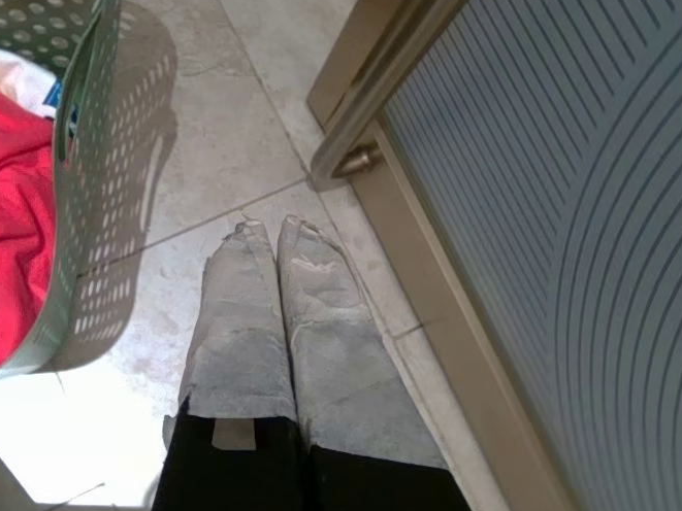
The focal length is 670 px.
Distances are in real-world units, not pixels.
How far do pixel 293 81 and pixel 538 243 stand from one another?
0.374m

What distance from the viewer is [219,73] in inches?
30.07

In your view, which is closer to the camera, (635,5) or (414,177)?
(635,5)

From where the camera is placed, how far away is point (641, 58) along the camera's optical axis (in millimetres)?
399

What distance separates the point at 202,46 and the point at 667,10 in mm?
522

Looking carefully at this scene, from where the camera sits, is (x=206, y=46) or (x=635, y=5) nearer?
(x=635, y=5)

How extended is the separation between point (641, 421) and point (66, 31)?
58.2 centimetres

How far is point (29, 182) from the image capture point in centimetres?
55.9

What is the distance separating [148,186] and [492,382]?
407 millimetres

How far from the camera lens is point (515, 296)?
59.4 centimetres

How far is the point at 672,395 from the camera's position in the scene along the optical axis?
0.479m

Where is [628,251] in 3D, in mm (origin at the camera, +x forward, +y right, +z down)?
(460, 178, -2)

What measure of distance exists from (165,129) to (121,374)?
0.276 metres

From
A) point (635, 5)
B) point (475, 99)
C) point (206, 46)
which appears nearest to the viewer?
point (635, 5)

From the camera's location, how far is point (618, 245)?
46.7cm

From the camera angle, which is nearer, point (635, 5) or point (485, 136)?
point (635, 5)

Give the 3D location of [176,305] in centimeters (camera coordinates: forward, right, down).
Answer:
(68.7, -17.5, 5.3)

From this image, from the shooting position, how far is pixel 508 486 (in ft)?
2.382

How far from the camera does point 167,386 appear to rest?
663 mm

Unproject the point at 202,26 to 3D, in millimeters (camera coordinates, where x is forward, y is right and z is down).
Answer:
(771, -164, -271)

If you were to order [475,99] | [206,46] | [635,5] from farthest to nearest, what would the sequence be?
[206,46] → [475,99] → [635,5]

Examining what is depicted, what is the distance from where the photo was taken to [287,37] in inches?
31.41

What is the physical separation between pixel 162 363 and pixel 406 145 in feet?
1.064
